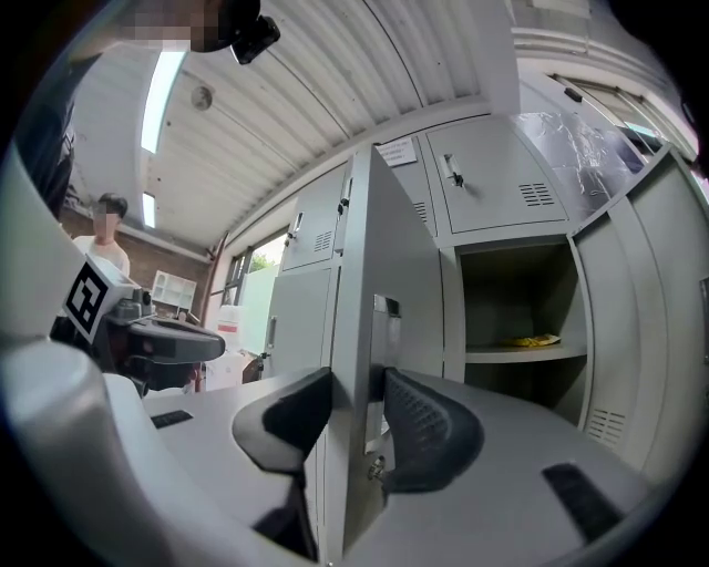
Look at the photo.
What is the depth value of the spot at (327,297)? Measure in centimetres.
~45 cm
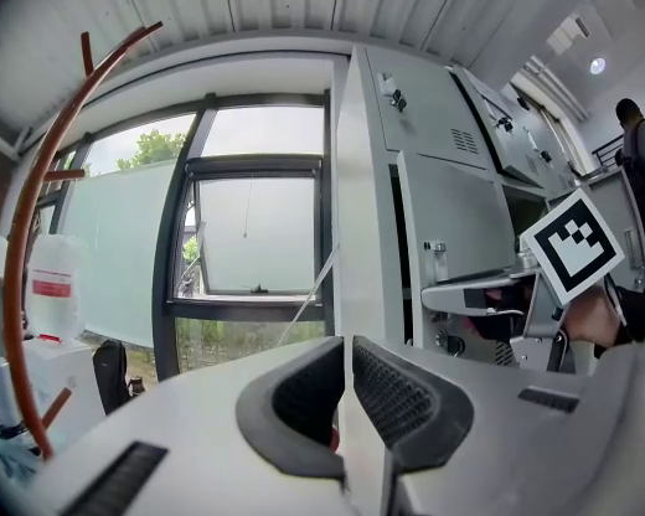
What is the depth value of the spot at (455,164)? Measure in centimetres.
~29 cm
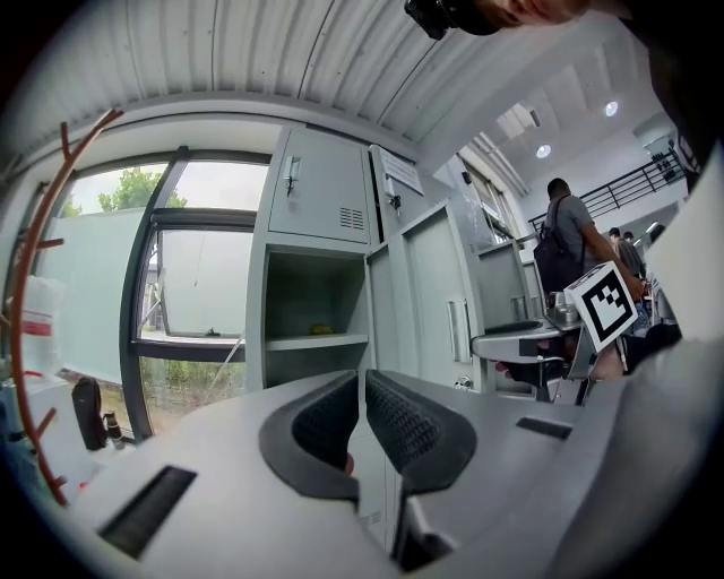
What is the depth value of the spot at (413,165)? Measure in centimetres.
~152 cm
